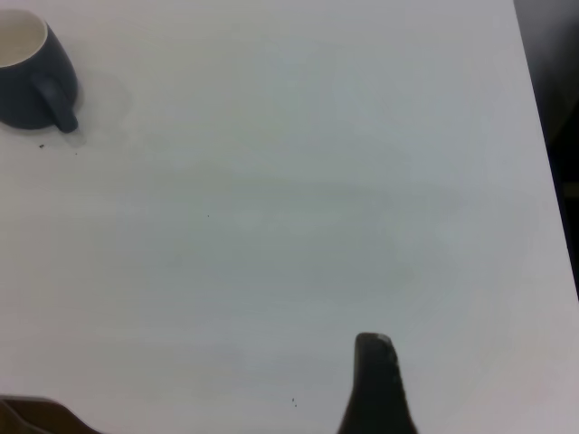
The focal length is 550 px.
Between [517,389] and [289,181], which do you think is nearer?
[517,389]

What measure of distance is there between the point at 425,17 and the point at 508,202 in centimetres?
26.1

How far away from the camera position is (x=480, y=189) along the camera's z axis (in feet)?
1.788

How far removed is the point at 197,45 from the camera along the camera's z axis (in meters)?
0.628

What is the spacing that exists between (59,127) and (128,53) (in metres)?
0.131

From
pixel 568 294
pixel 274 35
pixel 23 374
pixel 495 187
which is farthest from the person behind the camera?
pixel 274 35

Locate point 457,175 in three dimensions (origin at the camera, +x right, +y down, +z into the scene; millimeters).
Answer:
(173, -46, 552)

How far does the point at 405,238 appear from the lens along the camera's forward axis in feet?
1.696

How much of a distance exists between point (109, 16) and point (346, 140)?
31.8 cm

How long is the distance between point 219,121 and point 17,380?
304mm

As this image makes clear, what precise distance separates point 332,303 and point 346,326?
24 mm

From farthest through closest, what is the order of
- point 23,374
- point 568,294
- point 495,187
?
point 495,187
point 568,294
point 23,374

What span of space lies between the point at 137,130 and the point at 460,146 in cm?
33.3

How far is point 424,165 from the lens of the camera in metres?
0.557

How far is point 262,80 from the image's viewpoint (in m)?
0.606

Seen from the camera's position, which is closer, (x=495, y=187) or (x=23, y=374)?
(x=23, y=374)

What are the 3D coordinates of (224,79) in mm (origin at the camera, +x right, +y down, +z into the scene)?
(-66, -157, 606)

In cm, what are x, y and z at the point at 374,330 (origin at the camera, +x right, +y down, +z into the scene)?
(7.8, 9.4, 47.3)

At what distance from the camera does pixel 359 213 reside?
0.528 m

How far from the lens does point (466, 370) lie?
1.505 feet

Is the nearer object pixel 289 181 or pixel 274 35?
pixel 289 181

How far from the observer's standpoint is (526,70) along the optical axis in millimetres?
624

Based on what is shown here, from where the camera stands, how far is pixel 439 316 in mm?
481
